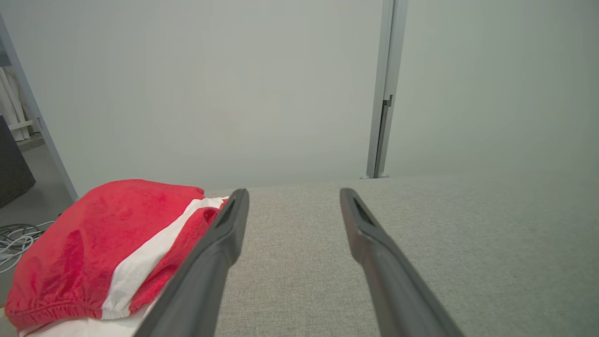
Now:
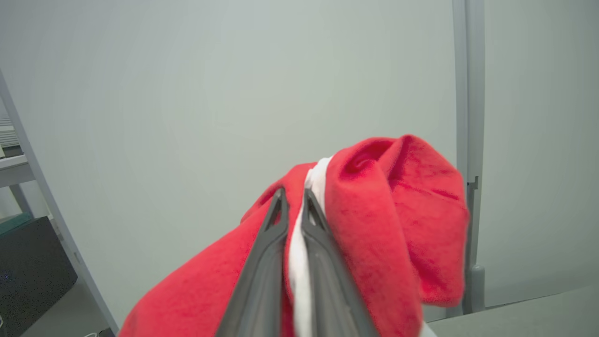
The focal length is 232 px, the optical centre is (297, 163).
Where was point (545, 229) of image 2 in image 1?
[444, 152]
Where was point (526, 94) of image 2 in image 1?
[441, 32]
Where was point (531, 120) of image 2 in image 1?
[442, 55]
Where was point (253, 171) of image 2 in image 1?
[209, 64]
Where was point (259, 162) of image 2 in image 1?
[215, 57]
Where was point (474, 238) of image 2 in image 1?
[386, 151]
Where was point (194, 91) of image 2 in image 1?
out of view
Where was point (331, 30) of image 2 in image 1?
out of view
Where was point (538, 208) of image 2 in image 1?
[440, 133]
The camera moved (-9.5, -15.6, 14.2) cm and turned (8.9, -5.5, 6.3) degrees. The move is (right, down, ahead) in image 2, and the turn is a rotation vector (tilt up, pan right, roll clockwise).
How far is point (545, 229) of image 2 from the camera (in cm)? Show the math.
Match in image 1: (444, 152)
Lens distortion: too large to triangulate
Depth by eye ~ 58.7 cm
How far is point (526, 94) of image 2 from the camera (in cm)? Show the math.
Match in image 1: (441, 32)
Lens distortion: too large to triangulate
Depth by eye ~ 49.5 cm
